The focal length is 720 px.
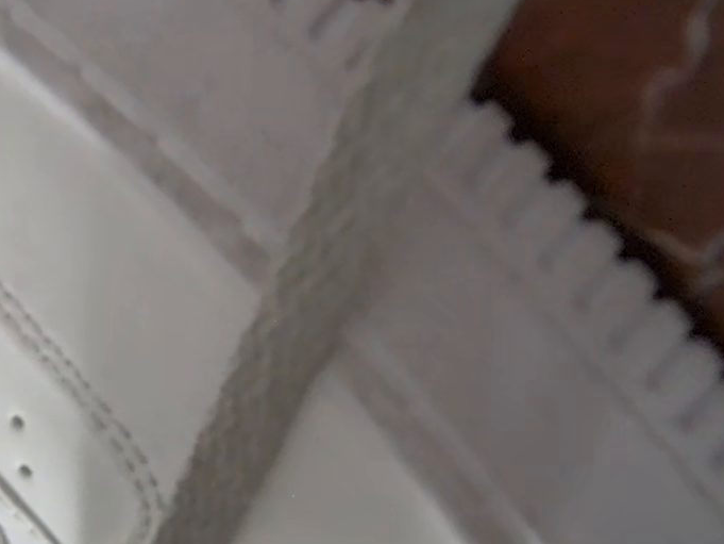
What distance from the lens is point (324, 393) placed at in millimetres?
72

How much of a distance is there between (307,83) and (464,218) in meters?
0.019

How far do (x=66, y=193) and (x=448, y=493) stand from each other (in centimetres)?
4.7

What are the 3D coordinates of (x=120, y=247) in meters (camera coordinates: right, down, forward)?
(-0.024, -0.003, 0.072)

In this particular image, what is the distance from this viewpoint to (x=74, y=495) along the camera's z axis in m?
0.079

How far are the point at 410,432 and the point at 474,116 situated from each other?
0.028m

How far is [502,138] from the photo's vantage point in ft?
0.257

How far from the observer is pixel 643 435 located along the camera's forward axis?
79 mm

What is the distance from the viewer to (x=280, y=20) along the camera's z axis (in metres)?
0.075

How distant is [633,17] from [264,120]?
0.028m

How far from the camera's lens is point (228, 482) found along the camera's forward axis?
7.3cm

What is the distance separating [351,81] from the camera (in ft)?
0.245

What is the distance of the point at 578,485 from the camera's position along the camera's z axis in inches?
3.00

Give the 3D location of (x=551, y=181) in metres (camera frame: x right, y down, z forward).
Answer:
(0.017, -0.008, 0.085)

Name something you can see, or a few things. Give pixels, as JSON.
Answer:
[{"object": "lace", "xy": [289, 303]}]
